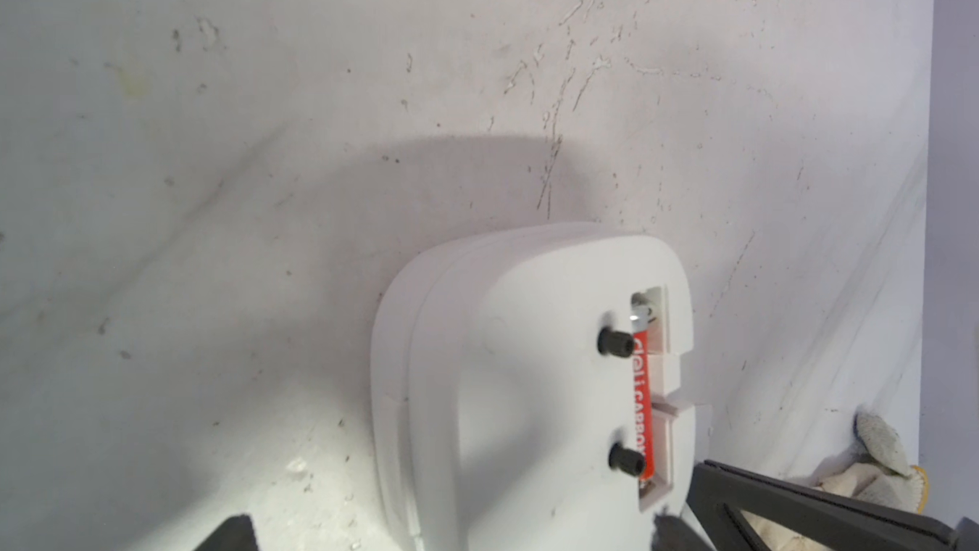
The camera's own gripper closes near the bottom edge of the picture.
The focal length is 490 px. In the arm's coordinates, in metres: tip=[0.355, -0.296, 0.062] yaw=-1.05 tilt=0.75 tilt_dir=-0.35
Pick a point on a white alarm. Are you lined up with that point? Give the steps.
White alarm: pixel (526, 427)
Going straight down, the gripper lands at: (440, 528)
Offset right in the picture ~ 0.018 m
Offset up in the picture ~ 0.017 m
Picture right, in the arm's axes = (cos(yaw), sin(yaw)) = (cos(-1.05), sin(-1.05)) = (0.498, -0.867)
Picture up, in the arm's axes = (-sin(yaw), cos(yaw)) = (0.867, 0.498)
Move = offset right * picture right + offset up * picture up = 0.018 * (0.498, -0.867) + 0.017 * (0.867, 0.498) = (0.024, -0.007) m
Goal = tip + move = (0.355, -0.296) + (0.024, -0.007) = (0.379, -0.303) m
Length of the move = sqrt(0.024**2 + (-0.007)**2) = 0.025 m
Lined up (within 0.02 m)? 0.025 >= 0.02, so no
